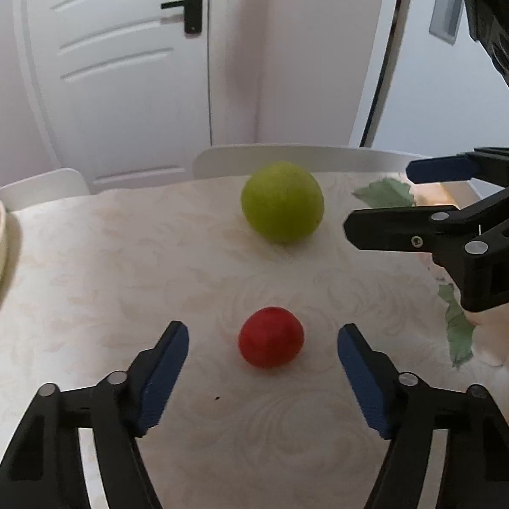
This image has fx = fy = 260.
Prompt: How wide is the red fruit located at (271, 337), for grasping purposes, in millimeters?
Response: 33 mm.

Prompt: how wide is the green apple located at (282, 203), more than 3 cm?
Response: Yes.

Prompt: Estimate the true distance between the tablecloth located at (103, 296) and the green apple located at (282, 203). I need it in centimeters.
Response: 13 cm.

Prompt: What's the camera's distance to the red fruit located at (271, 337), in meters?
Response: 0.12 m.

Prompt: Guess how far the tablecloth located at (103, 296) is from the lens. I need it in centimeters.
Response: 15 cm.

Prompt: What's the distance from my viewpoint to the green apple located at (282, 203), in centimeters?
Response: 15 cm.

